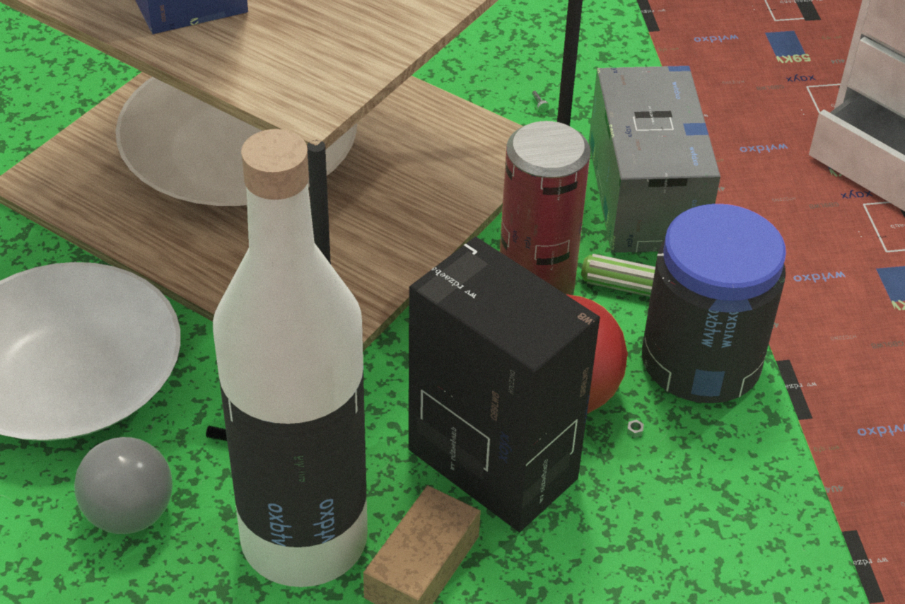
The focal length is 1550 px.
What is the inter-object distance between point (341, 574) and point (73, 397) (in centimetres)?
21.9

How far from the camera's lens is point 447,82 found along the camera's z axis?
1.228 metres

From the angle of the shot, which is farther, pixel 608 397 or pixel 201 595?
pixel 608 397

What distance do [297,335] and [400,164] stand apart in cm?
40.7

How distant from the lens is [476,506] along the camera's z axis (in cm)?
94.4

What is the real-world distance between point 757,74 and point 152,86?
159.9 centimetres

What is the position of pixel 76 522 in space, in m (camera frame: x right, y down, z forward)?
(-0.226, 0.132, 0.929)

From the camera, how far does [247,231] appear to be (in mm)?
1093

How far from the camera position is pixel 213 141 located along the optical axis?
115.3 centimetres

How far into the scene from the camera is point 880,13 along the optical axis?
226.1 cm

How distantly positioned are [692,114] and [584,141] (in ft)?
0.495

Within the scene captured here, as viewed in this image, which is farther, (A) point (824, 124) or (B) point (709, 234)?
(A) point (824, 124)

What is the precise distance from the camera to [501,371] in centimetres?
84.7

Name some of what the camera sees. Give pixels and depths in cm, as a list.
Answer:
- bottle (292, 382): 77.0 cm
- bolt (541, 104): 119.8 cm

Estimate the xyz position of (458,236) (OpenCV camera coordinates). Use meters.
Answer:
(0.004, -0.046, 1.095)

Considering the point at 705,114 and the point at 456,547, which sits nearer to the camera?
the point at 456,547

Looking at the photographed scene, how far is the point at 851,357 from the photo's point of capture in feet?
7.019

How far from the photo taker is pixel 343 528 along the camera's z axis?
87.7 cm
